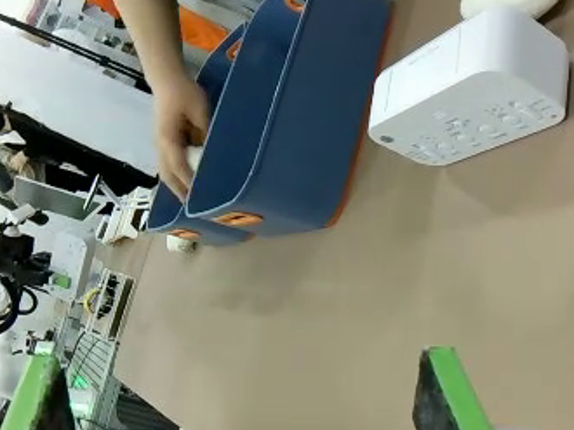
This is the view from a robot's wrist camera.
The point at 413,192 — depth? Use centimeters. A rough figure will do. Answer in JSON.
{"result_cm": 48}

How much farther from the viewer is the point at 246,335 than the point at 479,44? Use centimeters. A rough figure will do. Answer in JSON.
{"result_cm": 35}

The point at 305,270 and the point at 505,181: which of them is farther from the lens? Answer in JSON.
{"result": "point at 305,270"}

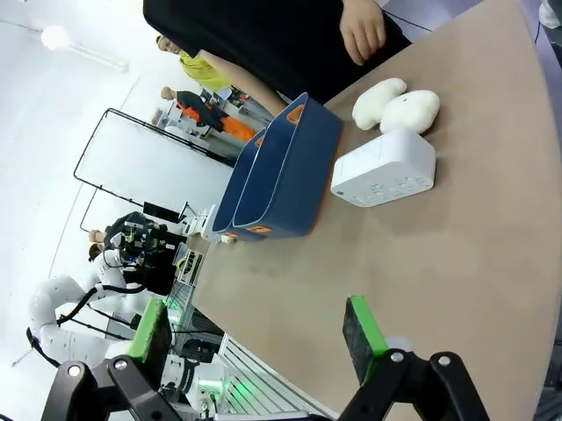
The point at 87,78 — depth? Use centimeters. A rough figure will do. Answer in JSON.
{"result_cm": 407}

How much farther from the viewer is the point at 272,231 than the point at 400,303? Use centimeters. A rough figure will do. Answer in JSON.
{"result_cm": 29}

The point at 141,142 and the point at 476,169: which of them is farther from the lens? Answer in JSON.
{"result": "point at 141,142"}

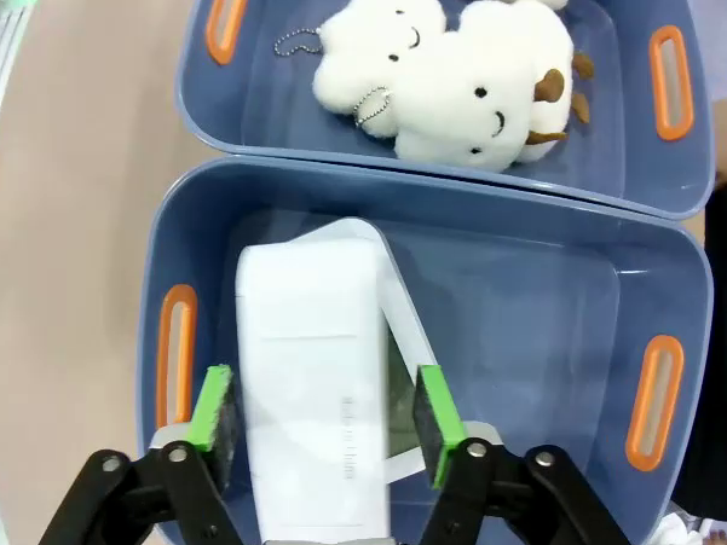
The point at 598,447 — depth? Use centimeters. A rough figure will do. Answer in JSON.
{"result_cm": 25}

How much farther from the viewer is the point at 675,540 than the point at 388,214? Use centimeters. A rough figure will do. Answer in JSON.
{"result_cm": 43}

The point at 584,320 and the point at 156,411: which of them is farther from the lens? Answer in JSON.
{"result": "point at 584,320"}

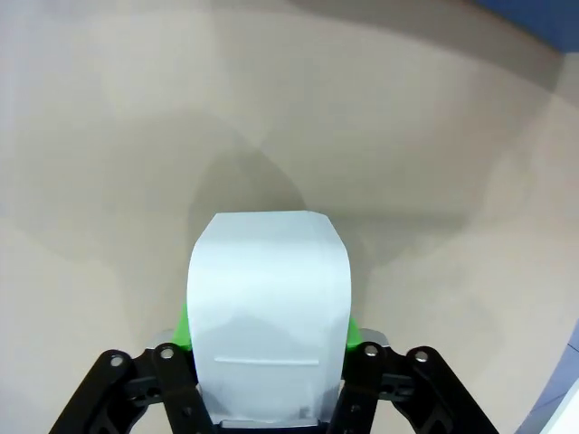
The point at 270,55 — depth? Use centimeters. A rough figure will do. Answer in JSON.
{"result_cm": 13}

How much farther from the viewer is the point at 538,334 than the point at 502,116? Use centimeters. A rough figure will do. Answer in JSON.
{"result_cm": 5}

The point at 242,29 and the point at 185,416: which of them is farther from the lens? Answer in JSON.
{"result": "point at 242,29"}

